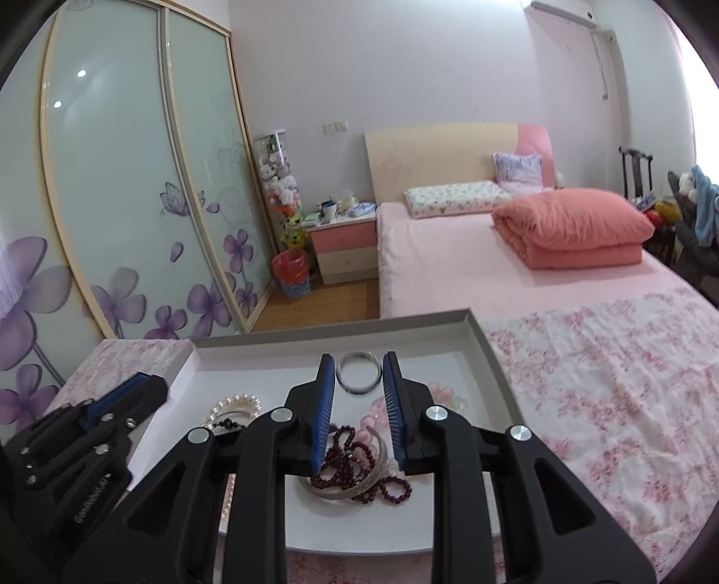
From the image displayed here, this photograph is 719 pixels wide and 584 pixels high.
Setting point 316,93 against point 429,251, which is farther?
point 316,93

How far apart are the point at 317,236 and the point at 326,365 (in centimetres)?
179.1

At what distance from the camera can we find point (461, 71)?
4.820 feet

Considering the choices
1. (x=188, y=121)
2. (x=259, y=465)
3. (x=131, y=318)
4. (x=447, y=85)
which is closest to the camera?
(x=259, y=465)

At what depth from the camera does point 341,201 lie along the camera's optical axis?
1.916 meters

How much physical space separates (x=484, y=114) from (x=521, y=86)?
461mm

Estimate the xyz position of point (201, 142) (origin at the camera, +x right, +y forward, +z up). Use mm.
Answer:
(-926, 1262, 875)

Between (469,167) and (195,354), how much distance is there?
2.037 metres

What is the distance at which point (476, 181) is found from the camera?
1.806 metres

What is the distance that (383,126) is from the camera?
5.759 feet

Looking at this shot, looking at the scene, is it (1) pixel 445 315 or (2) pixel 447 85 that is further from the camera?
(2) pixel 447 85

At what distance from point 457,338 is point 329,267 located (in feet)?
5.654

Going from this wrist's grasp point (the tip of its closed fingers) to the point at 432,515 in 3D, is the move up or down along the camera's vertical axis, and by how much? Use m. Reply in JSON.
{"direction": "down", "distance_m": 0.105}

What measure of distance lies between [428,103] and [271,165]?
1226mm

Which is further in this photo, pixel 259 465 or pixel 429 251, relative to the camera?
pixel 429 251

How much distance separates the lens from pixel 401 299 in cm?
92.0

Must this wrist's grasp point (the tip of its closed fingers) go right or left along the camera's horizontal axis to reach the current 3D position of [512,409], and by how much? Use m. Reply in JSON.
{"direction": "right", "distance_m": 0.106}

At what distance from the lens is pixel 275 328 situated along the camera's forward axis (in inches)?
65.37

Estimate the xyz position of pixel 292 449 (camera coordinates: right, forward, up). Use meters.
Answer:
(-0.018, 0.064, -0.042)

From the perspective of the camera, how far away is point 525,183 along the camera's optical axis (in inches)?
63.34

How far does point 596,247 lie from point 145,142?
197.7 cm

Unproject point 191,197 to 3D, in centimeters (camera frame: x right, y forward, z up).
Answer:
(-88.5, 120.6, 49.4)

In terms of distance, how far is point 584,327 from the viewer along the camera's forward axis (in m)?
0.234

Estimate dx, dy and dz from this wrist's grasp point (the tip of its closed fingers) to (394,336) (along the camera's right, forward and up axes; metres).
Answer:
(0.034, 0.143, -0.008)

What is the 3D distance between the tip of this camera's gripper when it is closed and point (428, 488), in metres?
0.106

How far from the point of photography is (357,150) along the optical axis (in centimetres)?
185.8

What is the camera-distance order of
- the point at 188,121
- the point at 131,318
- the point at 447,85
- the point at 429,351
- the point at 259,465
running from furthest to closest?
the point at 447,85, the point at 188,121, the point at 131,318, the point at 429,351, the point at 259,465
